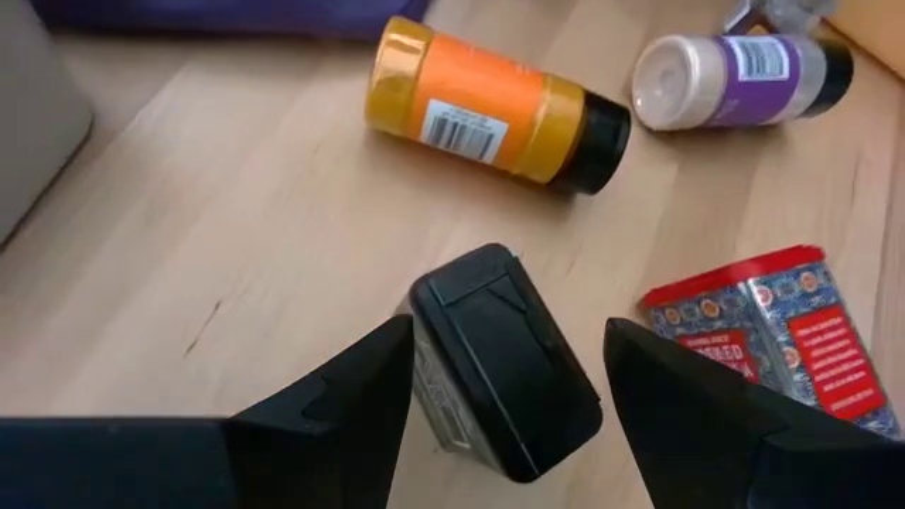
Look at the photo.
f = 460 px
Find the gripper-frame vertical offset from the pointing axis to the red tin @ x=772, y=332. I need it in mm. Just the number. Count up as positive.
-23
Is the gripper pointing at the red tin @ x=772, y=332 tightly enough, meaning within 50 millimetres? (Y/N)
N
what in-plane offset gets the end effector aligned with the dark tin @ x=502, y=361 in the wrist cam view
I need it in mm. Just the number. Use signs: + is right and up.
[2, -10]
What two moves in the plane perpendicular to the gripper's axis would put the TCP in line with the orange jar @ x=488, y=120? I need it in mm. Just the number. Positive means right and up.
[3, 45]
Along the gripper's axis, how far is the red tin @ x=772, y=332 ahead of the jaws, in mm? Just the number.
45
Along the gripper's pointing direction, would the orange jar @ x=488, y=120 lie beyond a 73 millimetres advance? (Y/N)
Y
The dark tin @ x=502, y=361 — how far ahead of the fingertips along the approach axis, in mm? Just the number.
6
